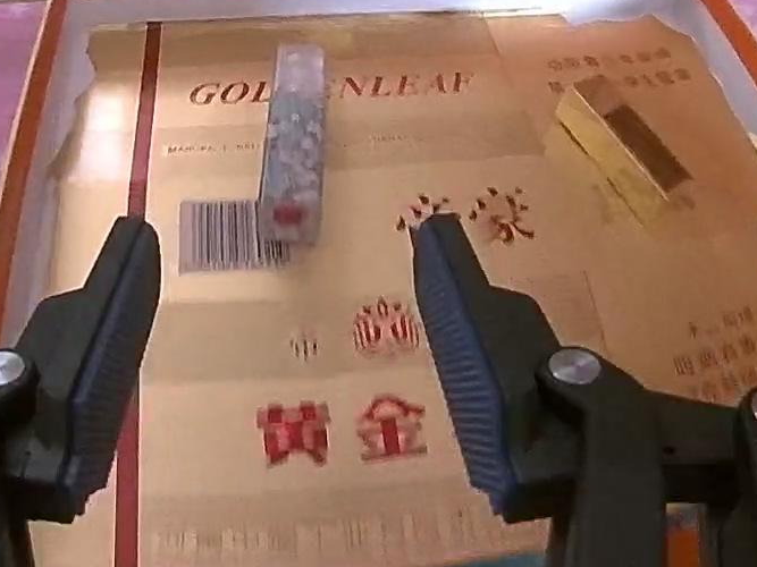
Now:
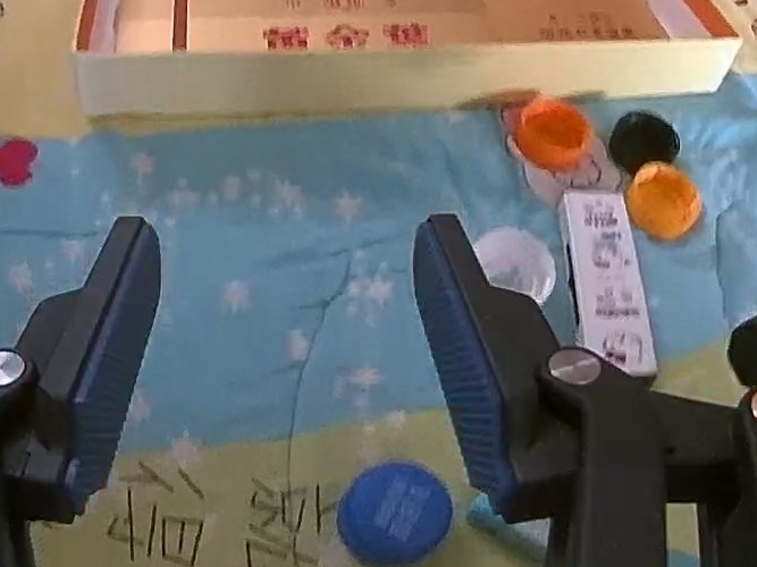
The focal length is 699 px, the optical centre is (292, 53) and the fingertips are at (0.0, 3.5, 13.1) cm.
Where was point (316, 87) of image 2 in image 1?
[337, 553]
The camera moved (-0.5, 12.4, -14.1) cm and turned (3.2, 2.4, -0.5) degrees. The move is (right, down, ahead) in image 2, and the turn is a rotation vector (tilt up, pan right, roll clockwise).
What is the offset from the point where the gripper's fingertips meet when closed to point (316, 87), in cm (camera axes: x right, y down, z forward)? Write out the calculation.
Same point in image 1: (337, 553)
Lens distortion: too large to triangulate
Depth by eye: about 26.9 cm
Right of the camera = (x - centre x) * depth / focal length = (316 - 292) * 26.9 / 699 = 0.9 cm
Down from the camera = (y - centre y) * depth / focal length = (87 - 53) * 26.9 / 699 = 1.3 cm
From the fingertips = (right, down, depth) - fingertips = (0.9, 1.3, 26.9) - (0.0, 3.5, 13.1) = (0.9, -2.2, 13.8) cm
Would closing now pinch that exact spot? no
